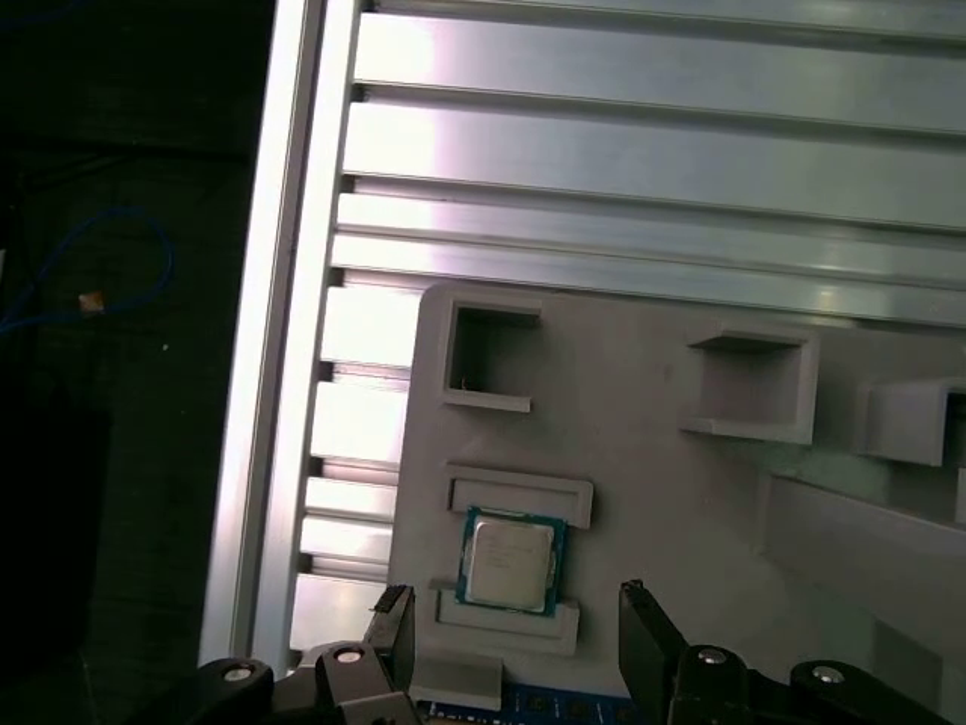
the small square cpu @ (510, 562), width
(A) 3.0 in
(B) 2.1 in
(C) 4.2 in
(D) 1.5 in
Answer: D
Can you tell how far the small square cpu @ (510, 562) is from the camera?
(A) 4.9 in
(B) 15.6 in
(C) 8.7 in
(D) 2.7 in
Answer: C
